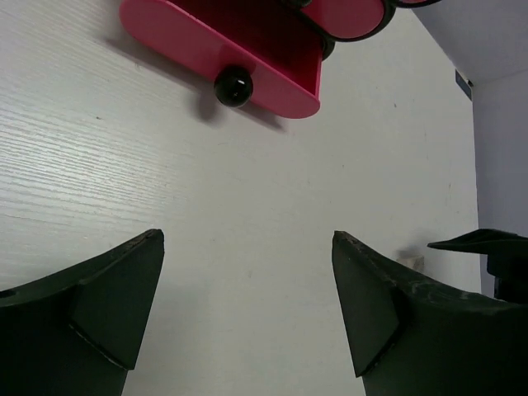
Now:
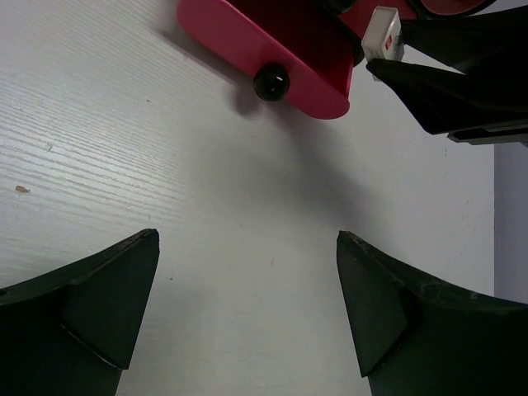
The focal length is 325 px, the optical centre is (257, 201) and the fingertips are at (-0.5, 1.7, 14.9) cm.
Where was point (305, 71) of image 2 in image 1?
[269, 72]
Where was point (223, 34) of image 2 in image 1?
[174, 38]
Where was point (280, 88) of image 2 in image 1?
[243, 92]
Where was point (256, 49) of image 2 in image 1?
[214, 52]
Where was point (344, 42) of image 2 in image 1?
[309, 36]
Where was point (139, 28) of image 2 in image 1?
[81, 38]
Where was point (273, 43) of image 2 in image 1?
[231, 45]
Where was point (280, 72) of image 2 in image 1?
[241, 74]
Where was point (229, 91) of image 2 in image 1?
[190, 97]
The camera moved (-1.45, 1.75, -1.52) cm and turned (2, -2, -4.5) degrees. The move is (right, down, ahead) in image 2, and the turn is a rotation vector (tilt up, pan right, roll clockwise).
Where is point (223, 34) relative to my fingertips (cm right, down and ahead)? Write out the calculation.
In image 1: (174, 38)
Lens distortion: small
With the camera's turn undone = (174, 38) rotated by (-2, 2, 4.5) degrees = (200, 48)
Parallax in x = 200 - 223 = -23 px
Pixels from centre = 200 - 257 = -57 px
Depth = (focal length * move right - pixels from centre * move ahead) / parallax = (325 * (-1.45) - (-57) * (-1.52)) / (-23) = (-471.25 - 86.64) / (-23) = -557.89 / (-23) = 24.3 cm
Right of the camera = (x - centre x) * depth / focal length = (223 - 257) * 24.3 / 325 = -2.5 cm
Down from the camera = (y - centre y) * depth / focal length = (34 - 201) * 24.3 / 325 = -12.5 cm
From the fingertips = (right, down, depth) - fingertips = (-2.5, -12.5, 24.3) - (-0.5, 1.7, 14.9) = (-2.0, -14.2, 9.4) cm
Between the fingers? no
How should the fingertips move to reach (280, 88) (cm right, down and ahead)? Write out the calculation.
In image 1: (243, 92)
Lens distortion: small
With the camera's turn undone = (243, 92) rotated by (-2, 2, 4.5) degrees = (262, 104)
Parallax in x = 262 - 280 = -18 px
Pixels from centre = 262 - 257 = 5 px
Depth = (focal length * move right - pixels from centre * move ahead) / parallax = (325 * (-1.45) - 5 * (-1.52)) / (-18) = (-471.25 - (-7.6)) / (-18) = -463.65 / (-18) = 25.8 cm
Right of the camera = (x - centre x) * depth / focal length = (280 - 257) * 25.8 / 325 = 1.8 cm
Down from the camera = (y - centre y) * depth / focal length = (88 - 201) * 25.8 / 325 = -9.0 cm
From the fingertips = (right, down, depth) - fingertips = (1.8, -9.0, 25.8) - (-0.5, 1.7, 14.9) = (2.3, -10.7, 10.9) cm
Between the fingers? no
